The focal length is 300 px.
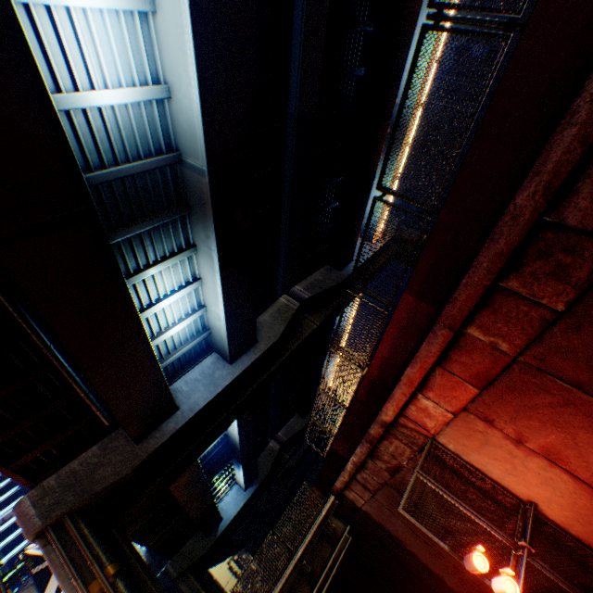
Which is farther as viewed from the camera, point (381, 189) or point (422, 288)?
point (422, 288)

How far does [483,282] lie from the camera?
4.93m

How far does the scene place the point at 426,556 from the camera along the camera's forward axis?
12.0 meters

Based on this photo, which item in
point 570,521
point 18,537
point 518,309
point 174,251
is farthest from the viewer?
point 18,537

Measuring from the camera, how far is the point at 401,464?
964cm

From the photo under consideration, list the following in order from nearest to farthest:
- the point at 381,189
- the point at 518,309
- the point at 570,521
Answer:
1. the point at 518,309
2. the point at 381,189
3. the point at 570,521

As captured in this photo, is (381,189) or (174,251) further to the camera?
(174,251)

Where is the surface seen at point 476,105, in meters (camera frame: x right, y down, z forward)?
(2.54, -2.69, 4.18)

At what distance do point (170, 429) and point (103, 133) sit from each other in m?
11.8

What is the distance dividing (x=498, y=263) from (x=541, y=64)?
253 cm

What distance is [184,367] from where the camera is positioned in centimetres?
1562

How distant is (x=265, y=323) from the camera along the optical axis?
60.7 feet

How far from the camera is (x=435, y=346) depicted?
20.3 feet

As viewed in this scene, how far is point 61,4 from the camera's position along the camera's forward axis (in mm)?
5891

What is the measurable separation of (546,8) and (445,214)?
2558mm

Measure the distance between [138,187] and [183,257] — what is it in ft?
10.1

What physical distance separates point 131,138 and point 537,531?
48.8 ft

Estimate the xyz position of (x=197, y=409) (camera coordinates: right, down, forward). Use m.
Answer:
(-4.76, 5.43, 14.30)

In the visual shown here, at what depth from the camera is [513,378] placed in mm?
5691

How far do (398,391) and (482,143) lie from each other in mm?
5746

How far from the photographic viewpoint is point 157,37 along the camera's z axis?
7578mm

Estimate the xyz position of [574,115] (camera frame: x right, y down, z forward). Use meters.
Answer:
(3.15, -2.06, 3.37)

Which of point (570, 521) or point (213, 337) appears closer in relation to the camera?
point (570, 521)
